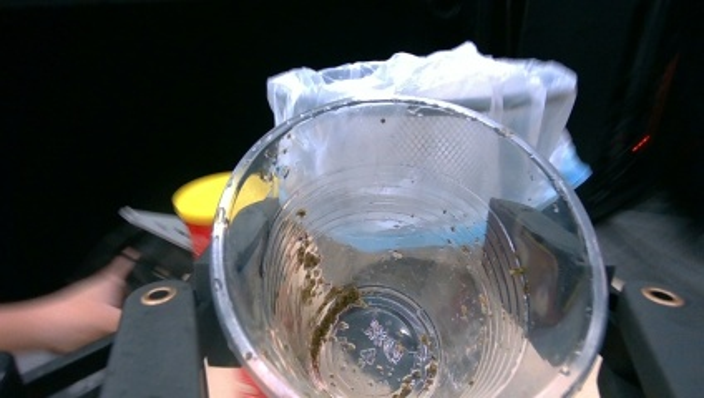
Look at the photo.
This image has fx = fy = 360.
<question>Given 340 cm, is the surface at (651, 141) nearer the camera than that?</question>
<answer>yes</answer>
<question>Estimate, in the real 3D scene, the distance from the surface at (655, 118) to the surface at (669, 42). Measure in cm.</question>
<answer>I'd say 33.6 cm.</answer>
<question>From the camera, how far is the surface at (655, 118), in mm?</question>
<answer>1642 mm.</answer>
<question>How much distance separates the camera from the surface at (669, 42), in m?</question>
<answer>1.466 m, roughly.</answer>
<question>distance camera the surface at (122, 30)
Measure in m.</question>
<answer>0.711 m, roughly.</answer>
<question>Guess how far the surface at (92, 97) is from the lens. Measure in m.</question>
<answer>The depth is 0.742 m.</answer>
